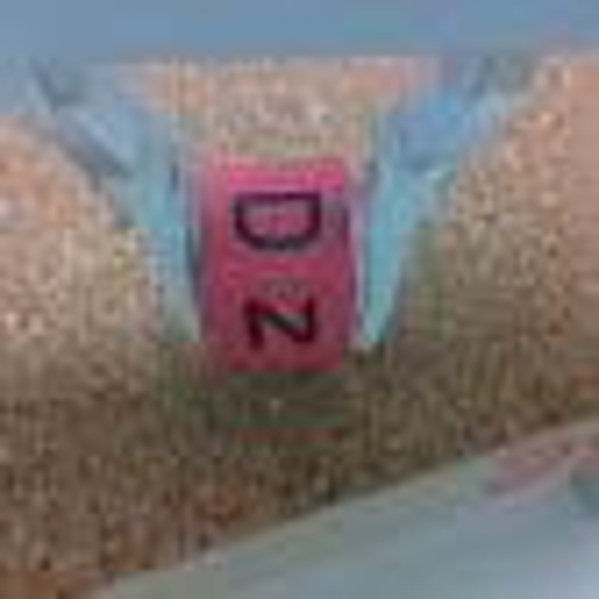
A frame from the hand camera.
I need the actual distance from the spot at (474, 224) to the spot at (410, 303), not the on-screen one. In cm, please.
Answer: 3.3 centimetres
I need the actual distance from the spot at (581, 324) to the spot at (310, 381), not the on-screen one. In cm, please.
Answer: 7.2 centimetres
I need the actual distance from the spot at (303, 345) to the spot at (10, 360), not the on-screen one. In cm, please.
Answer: 7.8 centimetres
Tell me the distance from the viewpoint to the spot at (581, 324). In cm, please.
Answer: 19.7 centimetres
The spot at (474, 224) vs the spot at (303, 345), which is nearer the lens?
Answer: the spot at (303, 345)
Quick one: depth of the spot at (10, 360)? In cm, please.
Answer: 19.7 centimetres
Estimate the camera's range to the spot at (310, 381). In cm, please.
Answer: 19.1 centimetres
